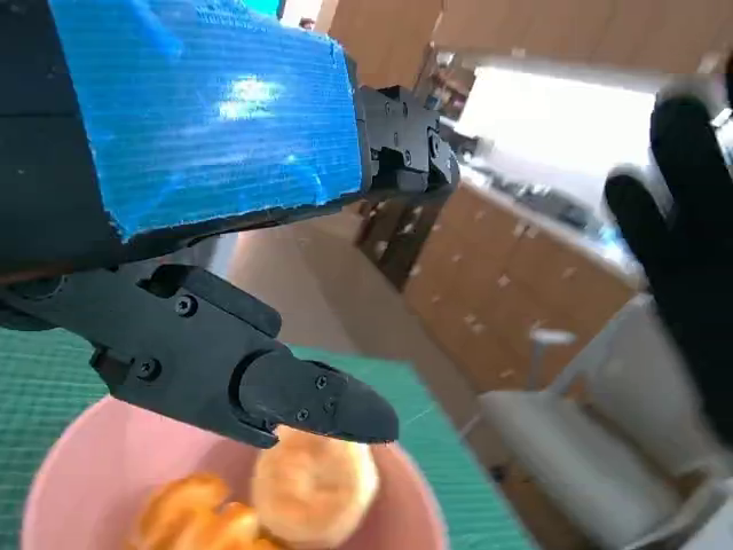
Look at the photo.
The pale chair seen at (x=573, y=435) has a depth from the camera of 45.6 inches.
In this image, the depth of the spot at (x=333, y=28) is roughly 126.5 inches.
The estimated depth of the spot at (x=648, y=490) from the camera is 41.7 inches.
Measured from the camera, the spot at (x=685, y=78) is 65.5 inches away.
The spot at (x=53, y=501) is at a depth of 7.1 inches.
